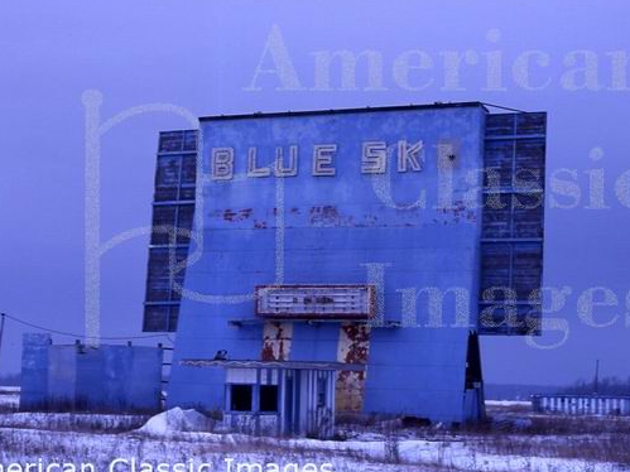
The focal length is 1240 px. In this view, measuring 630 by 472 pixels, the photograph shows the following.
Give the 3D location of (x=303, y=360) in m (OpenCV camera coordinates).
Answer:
(-0.43, 4.68, 46.55)

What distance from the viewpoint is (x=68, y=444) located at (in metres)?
26.8

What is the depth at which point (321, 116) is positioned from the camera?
49024 mm

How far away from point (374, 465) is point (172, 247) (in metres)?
27.6

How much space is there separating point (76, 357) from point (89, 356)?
58 centimetres

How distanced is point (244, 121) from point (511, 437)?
18388mm

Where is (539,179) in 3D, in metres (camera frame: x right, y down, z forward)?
(8.30, -2.07, 45.59)

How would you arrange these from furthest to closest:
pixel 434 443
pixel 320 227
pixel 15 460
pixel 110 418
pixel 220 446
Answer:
pixel 320 227 → pixel 110 418 → pixel 434 443 → pixel 220 446 → pixel 15 460

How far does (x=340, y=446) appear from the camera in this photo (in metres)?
30.9

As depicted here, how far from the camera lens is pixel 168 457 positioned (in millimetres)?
24730

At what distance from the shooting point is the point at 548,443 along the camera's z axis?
34061mm

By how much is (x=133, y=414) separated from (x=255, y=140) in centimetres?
1201

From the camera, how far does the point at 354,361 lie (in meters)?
46.1

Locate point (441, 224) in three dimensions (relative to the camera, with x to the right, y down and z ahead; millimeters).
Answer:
(4700, -447, 46010)

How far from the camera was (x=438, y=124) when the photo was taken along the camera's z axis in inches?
1853

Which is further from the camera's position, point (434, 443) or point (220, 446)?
point (434, 443)

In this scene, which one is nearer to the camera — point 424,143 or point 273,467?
point 273,467

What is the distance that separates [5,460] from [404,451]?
10.7 metres

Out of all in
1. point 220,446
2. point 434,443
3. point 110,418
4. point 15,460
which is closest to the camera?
point 15,460

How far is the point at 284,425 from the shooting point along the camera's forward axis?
3580 cm

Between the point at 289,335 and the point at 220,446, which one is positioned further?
the point at 289,335

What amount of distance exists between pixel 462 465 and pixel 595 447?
7.07m

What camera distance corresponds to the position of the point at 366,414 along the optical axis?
45.1 meters
